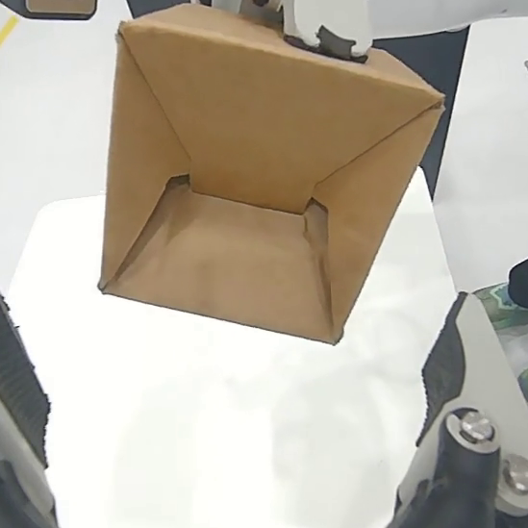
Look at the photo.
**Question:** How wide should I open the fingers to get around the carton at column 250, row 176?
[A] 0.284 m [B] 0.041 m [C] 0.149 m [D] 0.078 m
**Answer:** [D]

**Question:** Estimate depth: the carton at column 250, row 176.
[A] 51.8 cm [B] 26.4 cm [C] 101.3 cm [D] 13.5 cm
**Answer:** [D]

